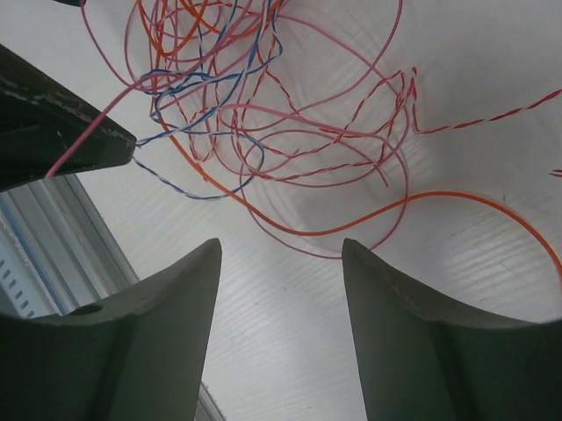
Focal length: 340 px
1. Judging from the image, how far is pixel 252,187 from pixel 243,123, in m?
approx 0.037 m
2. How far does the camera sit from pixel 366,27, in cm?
Looks like 16.1 cm.
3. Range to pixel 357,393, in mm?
202 mm, roughly.
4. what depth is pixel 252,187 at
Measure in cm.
The camera is 20.1 cm from pixel 252,187.
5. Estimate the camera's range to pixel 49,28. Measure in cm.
The depth is 23.7 cm.
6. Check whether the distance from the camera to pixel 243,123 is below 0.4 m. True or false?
true
